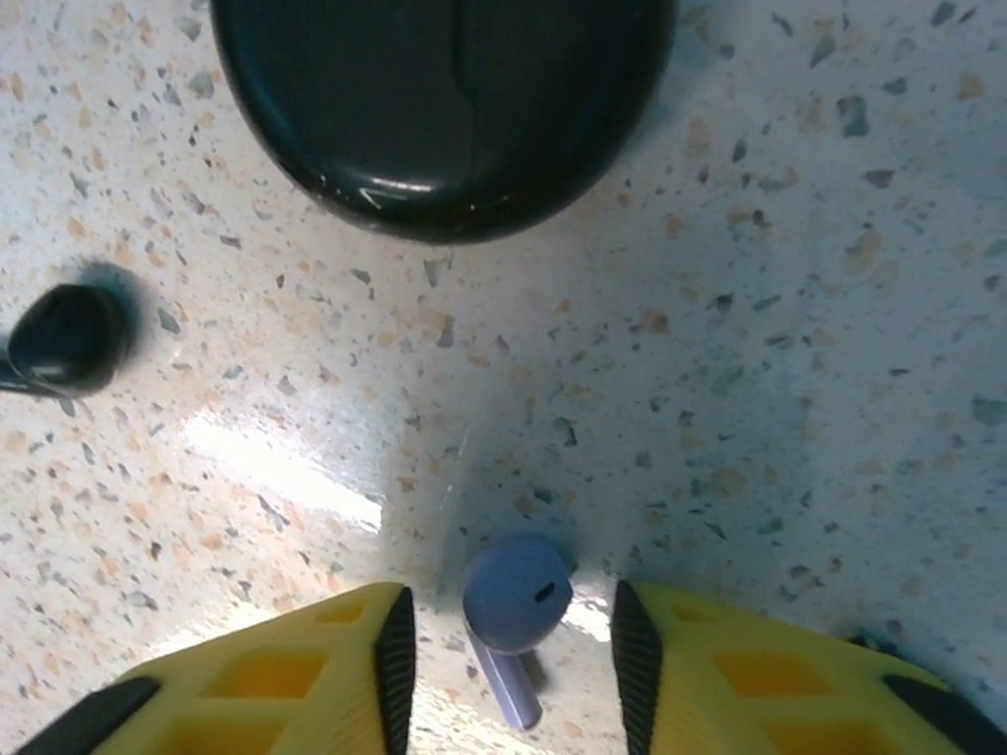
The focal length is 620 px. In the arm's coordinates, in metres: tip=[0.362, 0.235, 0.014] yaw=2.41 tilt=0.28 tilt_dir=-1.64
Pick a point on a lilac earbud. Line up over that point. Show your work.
Lilac earbud: at (516, 595)
Going straight down, the gripper lands at: (514, 612)
Gap right in the picture ~ 0.002 m
Gap up in the picture ~ 0.007 m
Picture right, in the arm's axes = (cos(yaw), sin(yaw)) = (cos(2.41), sin(2.41)) = (-0.744, 0.668)
Picture up, in the arm's axes = (-sin(yaw), cos(yaw)) = (-0.668, -0.744)
Move = gap right * picture right + gap up * picture up = 0.002 * (-0.744, 0.668) + 0.007 * (-0.668, -0.744) = (-0.006, -0.004) m
Target = tip + move = (0.362, 0.235) + (-0.006, -0.004) = (0.356, 0.231) m
Distance to move = sqrt((-0.006)**2 + (-0.004)**2) = 0.007 m
Lined up already (within 0.02 m)? 0.007 < 0.02, so yes
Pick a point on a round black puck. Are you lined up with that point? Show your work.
Round black puck: at (441, 95)
Going straight down, the gripper lands at: (514, 612)
Gap right in the picture ~ -0.003 m
Gap up in the picture ~ 0.069 m
Picture right, in the arm's axes = (cos(yaw), sin(yaw)) = (cos(2.41), sin(2.41)) = (-0.744, 0.668)
Picture up, in the arm's axes = (-sin(yaw), cos(yaw)) = (-0.668, -0.744)
Move = gap right * picture right + gap up * picture up = -0.003 * (-0.744, 0.668) + 0.069 * (-0.668, -0.744) = (-0.044, -0.053) m
Target = tip + move = (0.362, 0.235) + (-0.044, -0.053) = (0.318, 0.182) m
Distance to move = sqrt((-0.044)**2 + (-0.053)**2) = 0.069 m
Lined up (within 0.02 m)? 0.069 >= 0.02, so no
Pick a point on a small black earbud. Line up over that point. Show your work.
Small black earbud: at (63, 338)
Going straight down, the gripper lands at: (514, 612)
Gap right in the picture ~ -0.064 m
Gap up in the picture ~ 0.042 m
Picture right, in the arm's axes = (cos(yaw), sin(yaw)) = (cos(2.41), sin(2.41)) = (-0.744, 0.668)
Picture up, in the arm's axes = (-sin(yaw), cos(yaw)) = (-0.668, -0.744)
Move = gap right * picture right + gap up * picture up = -0.064 * (-0.744, 0.668) + 0.042 * (-0.668, -0.744) = (0.020, -0.074) m
Target = tip + move = (0.362, 0.235) + (0.020, -0.074) = (0.382, 0.161) m
Distance to move = sqrt(0.020**2 + (-0.074)**2) = 0.077 m
Lined up already (within 0.02 m)? 0.077 >= 0.02, so no
